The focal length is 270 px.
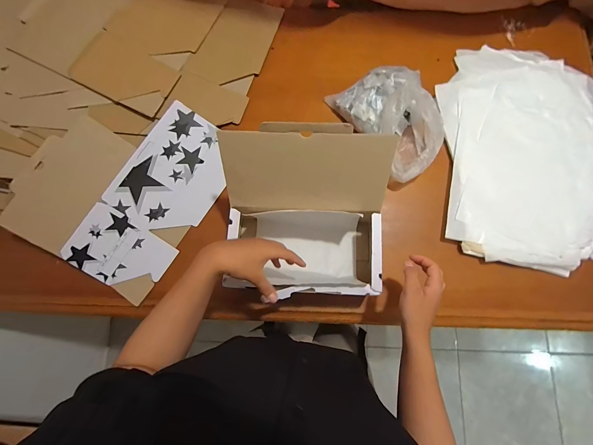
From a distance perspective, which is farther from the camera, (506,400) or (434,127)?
(506,400)

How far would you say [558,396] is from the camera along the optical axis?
1.202 meters

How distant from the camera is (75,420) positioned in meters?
0.297

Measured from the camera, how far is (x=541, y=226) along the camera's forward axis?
22.30 inches

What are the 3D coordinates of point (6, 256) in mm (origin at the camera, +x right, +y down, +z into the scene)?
(-743, 86, 703)

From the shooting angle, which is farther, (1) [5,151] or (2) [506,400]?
(2) [506,400]

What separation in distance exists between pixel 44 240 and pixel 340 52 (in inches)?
33.53

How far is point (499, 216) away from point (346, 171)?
375 mm

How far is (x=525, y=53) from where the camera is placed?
67.1 cm

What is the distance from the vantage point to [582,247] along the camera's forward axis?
56.0 cm

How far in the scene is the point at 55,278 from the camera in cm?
71.9

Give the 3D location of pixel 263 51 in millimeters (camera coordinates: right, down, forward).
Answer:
(-83, -428, 690)

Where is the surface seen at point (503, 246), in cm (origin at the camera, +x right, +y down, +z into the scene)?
(43.5, 5.0, 57.7)

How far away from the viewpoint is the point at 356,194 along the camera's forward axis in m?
0.481

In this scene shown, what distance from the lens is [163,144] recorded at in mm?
619

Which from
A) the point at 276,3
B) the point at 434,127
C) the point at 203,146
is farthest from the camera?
the point at 276,3

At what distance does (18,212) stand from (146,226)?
26.5 cm

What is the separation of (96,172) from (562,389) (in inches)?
75.84

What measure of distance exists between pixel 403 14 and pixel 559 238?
2.138ft

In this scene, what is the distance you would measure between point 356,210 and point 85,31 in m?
0.795

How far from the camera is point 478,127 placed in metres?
0.618

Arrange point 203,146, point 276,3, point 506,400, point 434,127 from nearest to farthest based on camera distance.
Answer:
point 434,127
point 203,146
point 276,3
point 506,400

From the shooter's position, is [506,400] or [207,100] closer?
[207,100]
